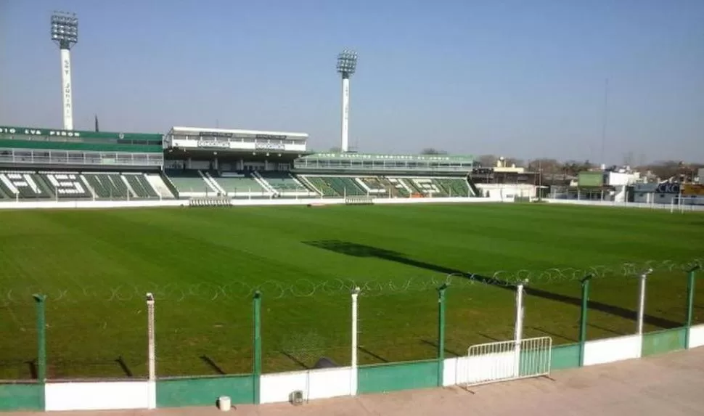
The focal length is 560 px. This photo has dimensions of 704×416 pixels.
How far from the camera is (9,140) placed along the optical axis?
55.0 meters

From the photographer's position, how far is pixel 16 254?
2198 cm

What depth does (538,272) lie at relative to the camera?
19844 millimetres

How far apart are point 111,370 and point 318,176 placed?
6676 cm

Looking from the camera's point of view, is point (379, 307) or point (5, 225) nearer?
point (379, 307)

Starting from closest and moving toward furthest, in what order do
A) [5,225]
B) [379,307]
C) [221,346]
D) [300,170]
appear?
[221,346], [379,307], [5,225], [300,170]

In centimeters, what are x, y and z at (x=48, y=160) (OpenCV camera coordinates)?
(-3104, -482, 5741)

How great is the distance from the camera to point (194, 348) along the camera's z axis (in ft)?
34.9

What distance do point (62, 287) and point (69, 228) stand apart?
58.5 feet

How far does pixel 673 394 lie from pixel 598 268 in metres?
12.8

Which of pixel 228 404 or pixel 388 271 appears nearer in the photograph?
pixel 228 404

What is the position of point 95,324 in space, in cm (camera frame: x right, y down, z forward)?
(-559, 253, 1223)

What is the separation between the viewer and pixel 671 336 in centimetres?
1077

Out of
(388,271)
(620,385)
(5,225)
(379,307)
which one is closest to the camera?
(620,385)

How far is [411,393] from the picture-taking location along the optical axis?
27.9 ft

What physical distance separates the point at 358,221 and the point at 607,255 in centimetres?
1908

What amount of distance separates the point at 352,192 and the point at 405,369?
214ft

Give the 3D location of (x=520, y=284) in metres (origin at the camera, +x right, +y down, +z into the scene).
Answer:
(2.81, 1.28, 9.37)

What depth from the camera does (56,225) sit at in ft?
111

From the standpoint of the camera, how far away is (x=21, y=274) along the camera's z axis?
58.7 feet

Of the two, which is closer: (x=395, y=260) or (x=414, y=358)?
(x=414, y=358)

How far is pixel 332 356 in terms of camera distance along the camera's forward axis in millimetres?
10344

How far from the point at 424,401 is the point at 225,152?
5922 cm
